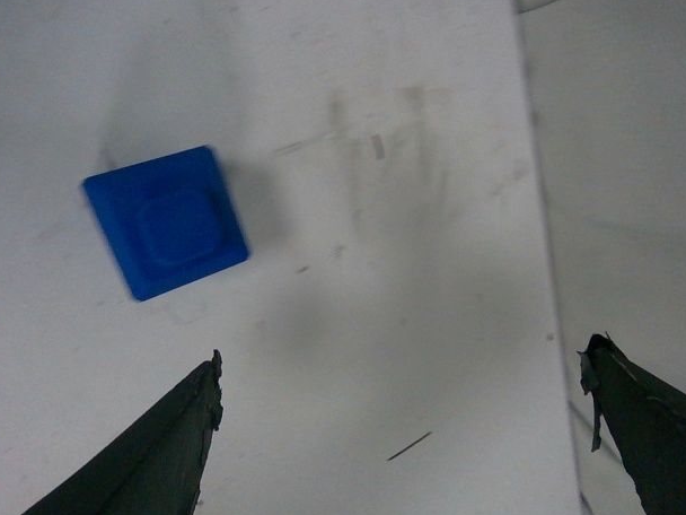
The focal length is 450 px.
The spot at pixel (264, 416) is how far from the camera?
About 26.5 cm.
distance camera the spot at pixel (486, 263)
The depth is 33.4 cm.
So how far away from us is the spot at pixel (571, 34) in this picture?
25.7 cm or so.
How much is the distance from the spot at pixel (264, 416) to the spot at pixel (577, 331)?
roughly 24.4 cm
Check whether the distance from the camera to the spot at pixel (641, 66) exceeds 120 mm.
yes
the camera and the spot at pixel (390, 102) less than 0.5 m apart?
yes
